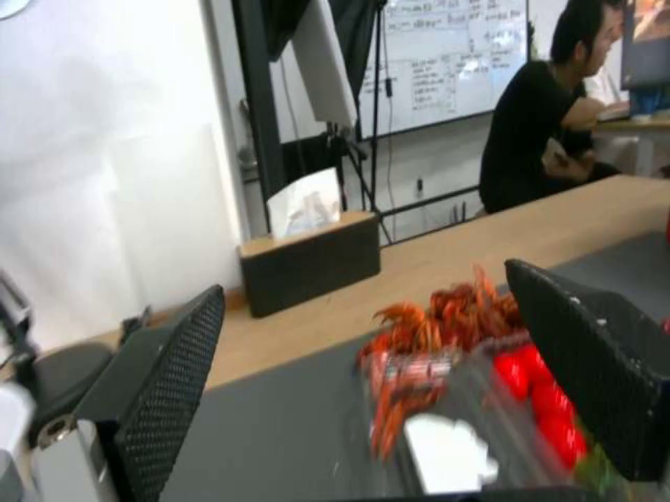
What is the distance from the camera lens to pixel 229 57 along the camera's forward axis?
7.628 feet

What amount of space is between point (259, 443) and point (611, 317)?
0.968ft

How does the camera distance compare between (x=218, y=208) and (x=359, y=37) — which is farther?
(x=359, y=37)

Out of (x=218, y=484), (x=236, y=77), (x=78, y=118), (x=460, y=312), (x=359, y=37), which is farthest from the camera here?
(x=236, y=77)

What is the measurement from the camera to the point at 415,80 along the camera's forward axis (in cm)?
257.1

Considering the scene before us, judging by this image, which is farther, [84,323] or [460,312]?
[84,323]

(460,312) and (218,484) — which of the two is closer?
(218,484)

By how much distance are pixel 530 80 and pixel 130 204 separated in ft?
5.790

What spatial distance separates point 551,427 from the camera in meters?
0.240

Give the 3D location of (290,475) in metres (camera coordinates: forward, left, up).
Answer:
(0.278, 0.036, -0.136)

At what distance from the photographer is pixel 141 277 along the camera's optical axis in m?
0.540

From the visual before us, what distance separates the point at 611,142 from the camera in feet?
5.039

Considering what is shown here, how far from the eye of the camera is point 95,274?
552mm

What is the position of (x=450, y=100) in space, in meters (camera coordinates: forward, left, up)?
(2.677, -0.914, 0.915)

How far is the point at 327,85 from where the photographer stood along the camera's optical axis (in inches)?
47.61

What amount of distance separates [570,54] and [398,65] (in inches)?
48.67

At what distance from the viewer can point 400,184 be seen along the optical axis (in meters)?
2.873

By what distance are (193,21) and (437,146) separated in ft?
8.671

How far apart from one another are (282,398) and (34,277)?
46.1 cm

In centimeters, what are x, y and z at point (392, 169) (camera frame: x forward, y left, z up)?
(282.3, -48.1, 52.7)

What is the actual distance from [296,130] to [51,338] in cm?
228.3

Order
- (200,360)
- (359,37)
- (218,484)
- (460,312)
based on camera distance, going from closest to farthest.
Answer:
(200,360)
(218,484)
(460,312)
(359,37)

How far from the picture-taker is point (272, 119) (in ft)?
2.297
